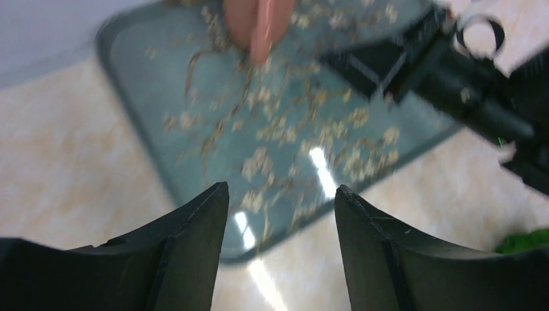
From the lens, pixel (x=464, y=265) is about 2 inches away.
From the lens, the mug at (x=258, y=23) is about 11 inches away.
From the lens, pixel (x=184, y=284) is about 3 inches away.
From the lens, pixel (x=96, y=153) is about 12 inches away.
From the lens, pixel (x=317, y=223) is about 14 inches away.
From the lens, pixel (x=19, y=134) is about 11 inches away.
